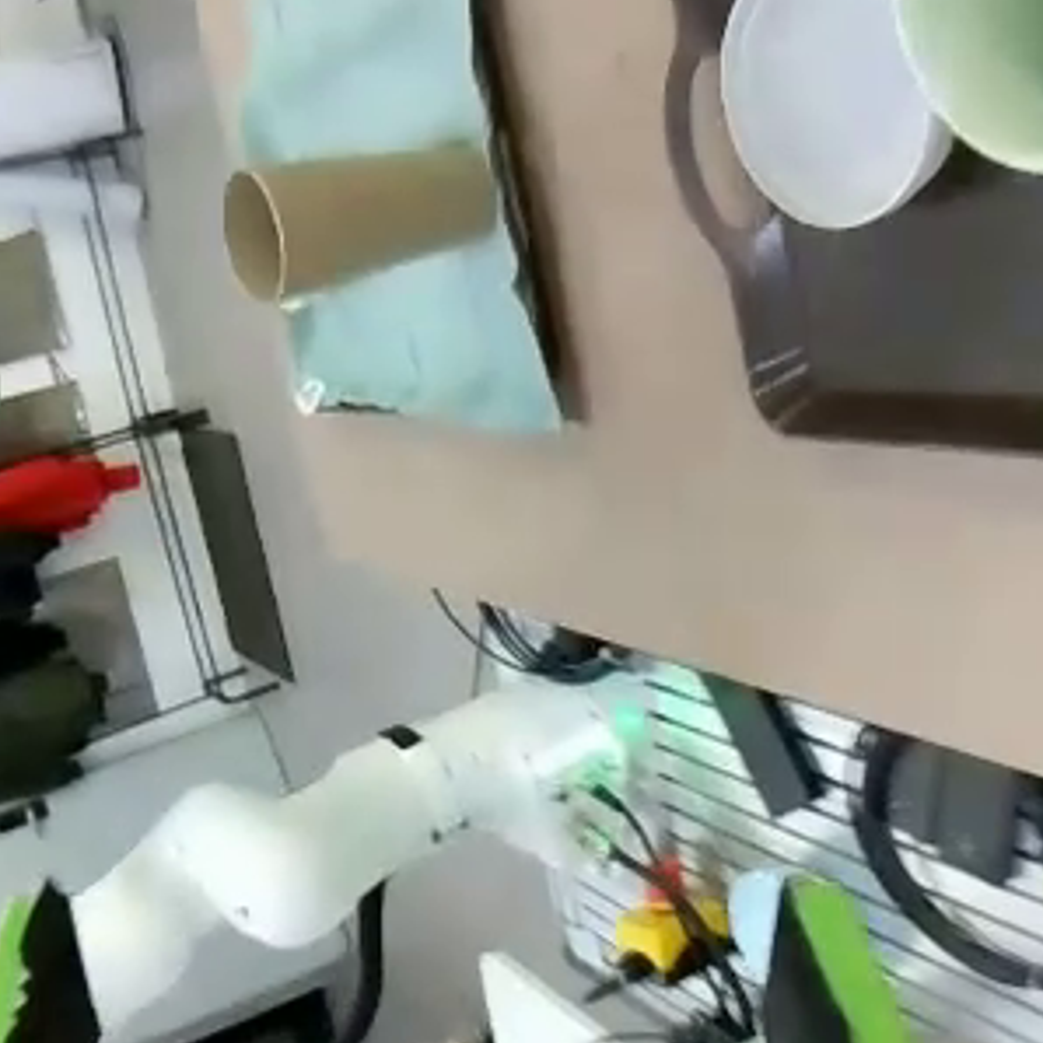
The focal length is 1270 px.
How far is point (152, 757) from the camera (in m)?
4.75
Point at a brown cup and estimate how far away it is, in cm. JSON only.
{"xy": [316, 225], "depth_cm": 70.7}
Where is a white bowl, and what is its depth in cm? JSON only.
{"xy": [838, 138], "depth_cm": 48.7}
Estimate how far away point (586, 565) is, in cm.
83.6
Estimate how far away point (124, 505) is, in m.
4.55
